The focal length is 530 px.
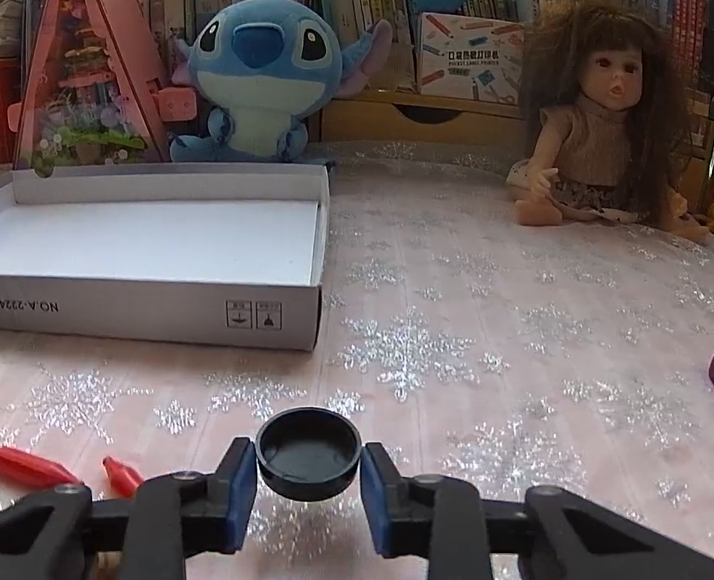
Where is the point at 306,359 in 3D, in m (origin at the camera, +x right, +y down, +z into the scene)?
(-0.024, 0.033, 0.259)

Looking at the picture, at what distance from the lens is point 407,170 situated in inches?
22.20

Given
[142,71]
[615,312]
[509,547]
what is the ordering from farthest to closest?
[142,71] > [615,312] > [509,547]

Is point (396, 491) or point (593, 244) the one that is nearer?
point (396, 491)

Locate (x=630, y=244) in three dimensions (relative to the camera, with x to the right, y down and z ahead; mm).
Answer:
(246, -43, 442)

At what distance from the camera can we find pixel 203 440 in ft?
0.668

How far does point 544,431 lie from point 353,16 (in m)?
0.549

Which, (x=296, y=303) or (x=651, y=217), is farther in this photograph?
(x=651, y=217)

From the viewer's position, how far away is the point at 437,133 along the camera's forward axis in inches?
23.07

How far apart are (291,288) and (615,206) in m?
0.398

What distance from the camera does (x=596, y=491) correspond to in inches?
7.48

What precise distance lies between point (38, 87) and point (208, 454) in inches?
18.26

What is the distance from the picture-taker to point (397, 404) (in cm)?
23.4

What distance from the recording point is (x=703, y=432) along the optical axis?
22.4cm

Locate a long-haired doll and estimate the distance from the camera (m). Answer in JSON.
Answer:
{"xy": [600, 122], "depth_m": 0.480}

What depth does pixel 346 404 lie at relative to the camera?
0.757 ft

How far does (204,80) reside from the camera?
1.568ft

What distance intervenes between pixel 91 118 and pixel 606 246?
507mm
